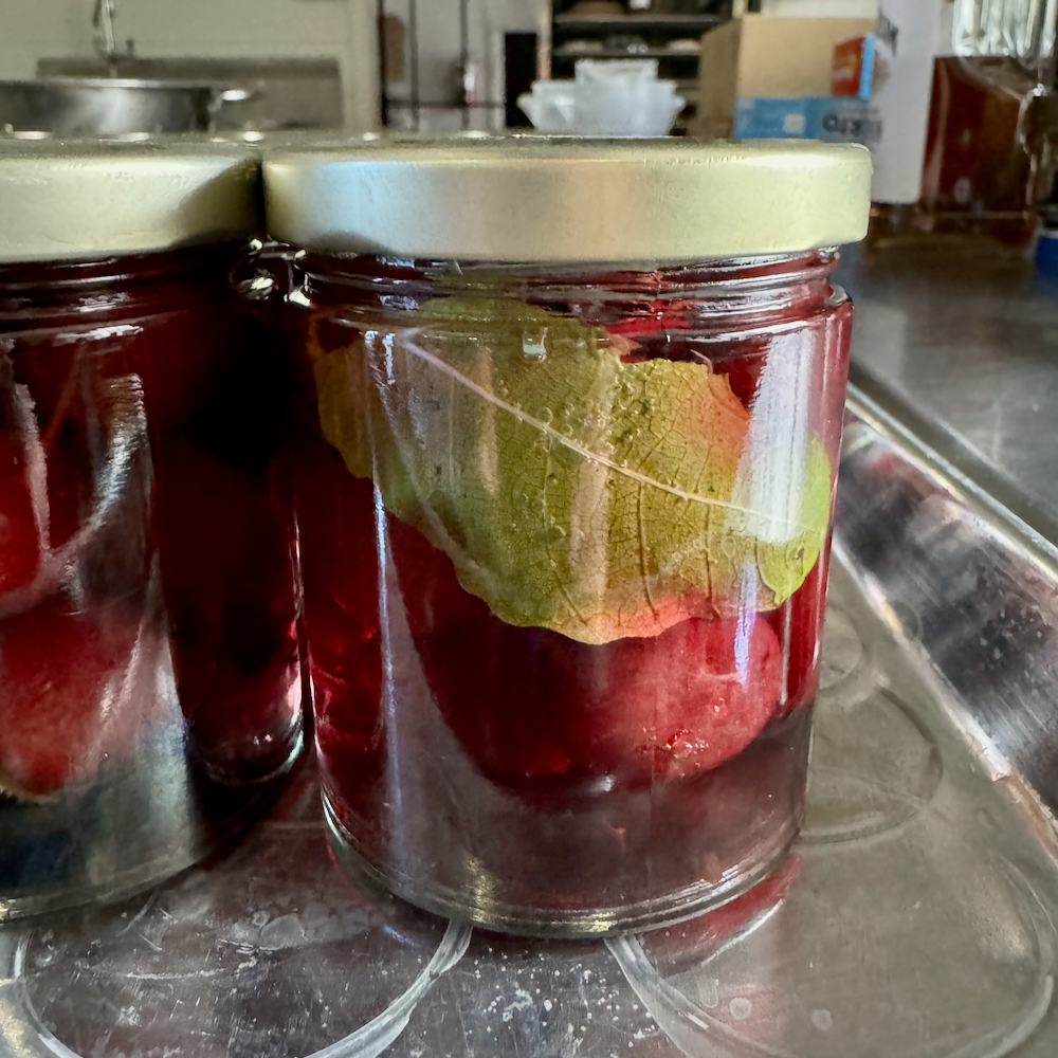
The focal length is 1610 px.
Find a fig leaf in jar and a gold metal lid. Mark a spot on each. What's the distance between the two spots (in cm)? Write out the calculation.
Fig leaf in jar: at (577, 468), depth ≈ 19.3 cm
Gold metal lid: at (569, 200), depth ≈ 18.2 cm
Gap across the image ≈ 3.0 cm
Depth gap = 19.3 - 18.2 = 1.1 cm
Distance = √(gap across the image² + depth gap²) = √(3.0² + 1.1²) = 3.2 cm
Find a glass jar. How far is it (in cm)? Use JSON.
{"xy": [564, 509], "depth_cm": 19.4}
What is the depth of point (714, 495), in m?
0.199
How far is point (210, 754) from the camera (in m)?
0.229
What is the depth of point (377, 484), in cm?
20.6
